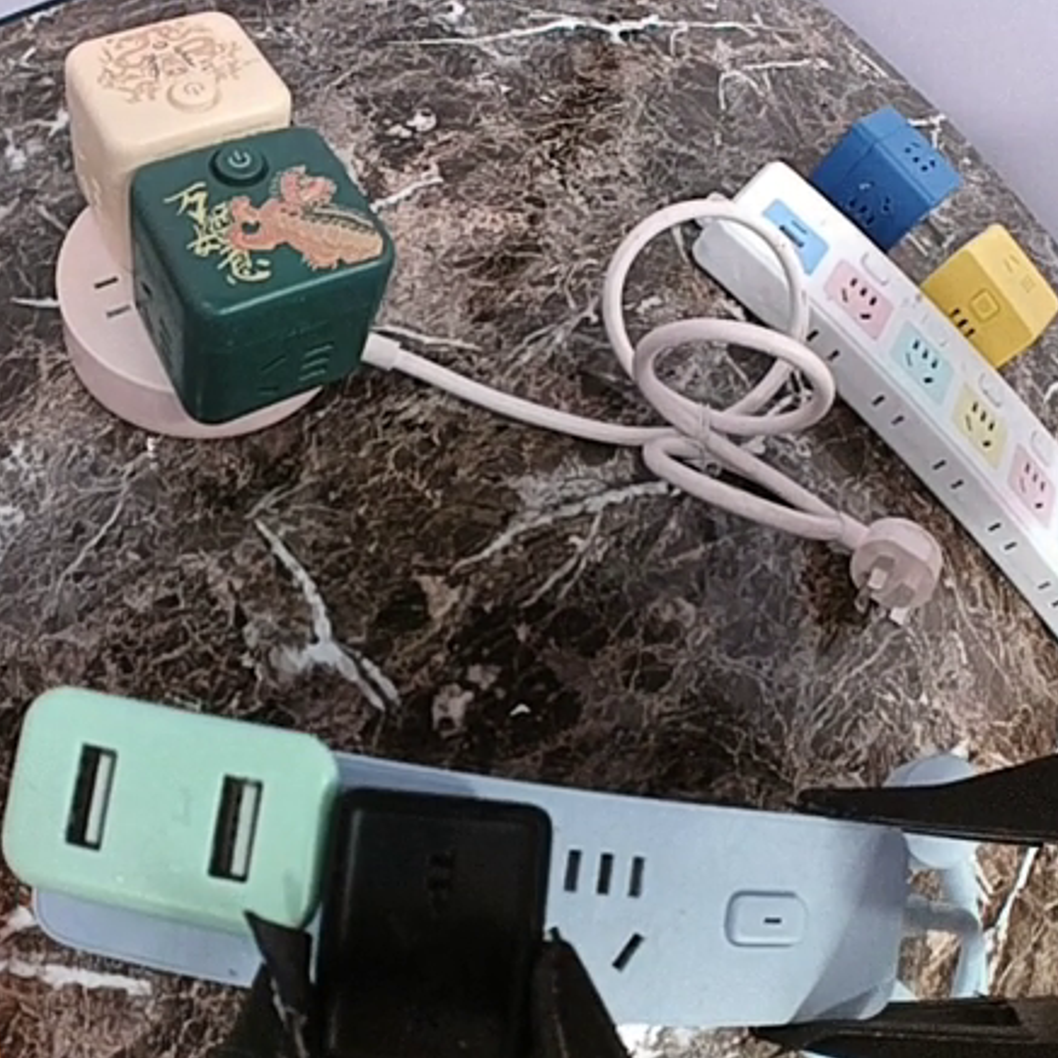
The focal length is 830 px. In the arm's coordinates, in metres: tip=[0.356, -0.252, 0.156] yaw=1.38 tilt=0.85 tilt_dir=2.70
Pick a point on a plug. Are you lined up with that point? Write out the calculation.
Plug: at (894, 565)
Spot straight below the gripper: (444, 985)
Error right in the image ≈ 0.214 m
Error up in the image ≈ 0.115 m
Image right, in the arm's axes = (cos(yaw), sin(yaw)) = (cos(1.38), sin(1.38)) = (0.190, 0.982)
Image up, in the arm's axes = (-sin(yaw), cos(yaw)) = (-0.982, 0.190)
Move = error right * image right + error up * image up = 0.214 * (0.190, 0.982) + 0.115 * (-0.982, 0.190) = (-0.072, 0.232) m
Target = tip + move = (0.356, -0.252) + (-0.072, 0.232) = (0.284, -0.020) m
Distance to move = sqrt((-0.072)^2 + 0.232^2) = 0.243 m
Lined up (within 0.02 m)? 0.243 >= 0.02, so no
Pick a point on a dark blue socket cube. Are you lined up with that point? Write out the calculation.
Dark blue socket cube: at (884, 175)
Spot straight below the gripper: (444, 985)
Error right in the image ≈ 0.262 m
Error up in the image ≈ 0.317 m
Image right, in the arm's axes = (cos(yaw), sin(yaw)) = (cos(1.38), sin(1.38)) = (0.190, 0.982)
Image up, in the arm's axes = (-sin(yaw), cos(yaw)) = (-0.982, 0.190)
Move = error right * image right + error up * image up = 0.262 * (0.190, 0.982) + 0.317 * (-0.982, 0.190) = (-0.262, 0.318) m
Target = tip + move = (0.356, -0.252) + (-0.262, 0.318) = (0.094, 0.066) m
Distance to move = sqrt((-0.262)^2 + 0.318^2) = 0.412 m
Lined up (within 0.02 m)? 0.412 >= 0.02, so no
